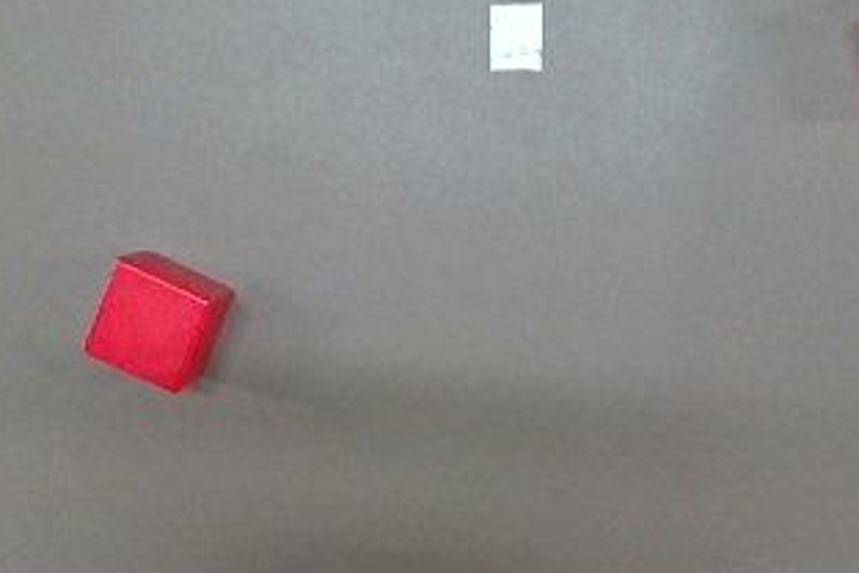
How wide is the red block located at (161, 318) where the fingers would close on it?
[a] 55 mm
[b] 31 mm
[a]
Range to the red block located at (161, 318)?
[a] 486 mm
[b] 282 mm
[a]
